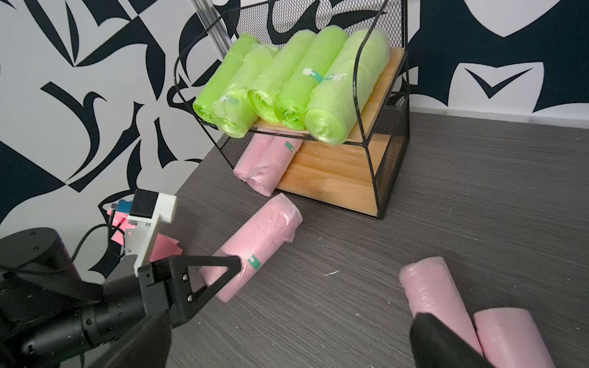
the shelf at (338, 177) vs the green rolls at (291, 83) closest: The green rolls
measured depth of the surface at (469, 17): 37 centimeters
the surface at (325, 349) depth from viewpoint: 33 centimeters
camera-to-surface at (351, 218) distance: 42 centimeters
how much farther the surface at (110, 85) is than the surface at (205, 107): 15 centimeters
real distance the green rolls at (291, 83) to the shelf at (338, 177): 20 centimeters
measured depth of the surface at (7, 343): 23 centimeters
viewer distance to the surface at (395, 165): 43 centimeters
